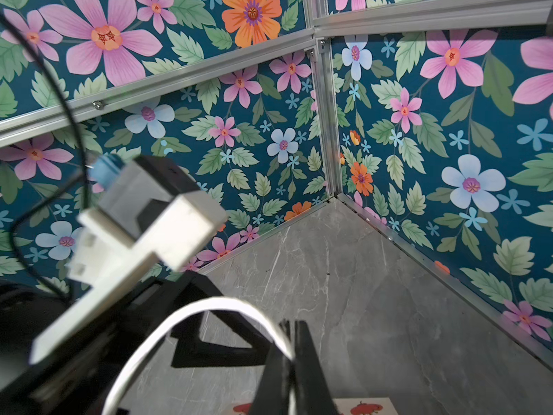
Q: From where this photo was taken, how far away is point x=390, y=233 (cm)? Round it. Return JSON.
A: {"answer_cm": 54}
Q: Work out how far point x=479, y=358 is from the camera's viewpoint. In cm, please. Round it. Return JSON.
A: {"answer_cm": 33}
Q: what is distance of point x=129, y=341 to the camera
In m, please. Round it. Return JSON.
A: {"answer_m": 0.13}
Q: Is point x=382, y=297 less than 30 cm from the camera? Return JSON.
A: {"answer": false}
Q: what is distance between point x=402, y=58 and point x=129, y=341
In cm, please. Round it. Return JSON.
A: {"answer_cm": 46}
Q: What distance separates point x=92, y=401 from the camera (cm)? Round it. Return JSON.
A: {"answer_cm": 12}
